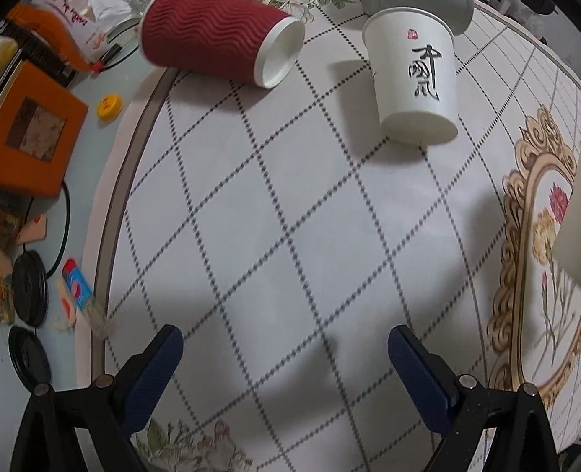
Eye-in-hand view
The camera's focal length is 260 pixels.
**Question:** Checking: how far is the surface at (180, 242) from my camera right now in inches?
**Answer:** The surface at (180, 242) is at a depth of 6.7 inches.

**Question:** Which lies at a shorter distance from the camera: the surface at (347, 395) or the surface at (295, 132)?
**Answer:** Comparing the surface at (347, 395) and the surface at (295, 132), the smaller distance from the camera belongs to the surface at (347, 395).

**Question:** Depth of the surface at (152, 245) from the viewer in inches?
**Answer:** Looking through the camera, the surface at (152, 245) is about 6.7 inches away.

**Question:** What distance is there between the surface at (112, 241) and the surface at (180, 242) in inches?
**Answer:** In the real scene, the surface at (112, 241) and the surface at (180, 242) are separated by 2.7 inches, point to point.

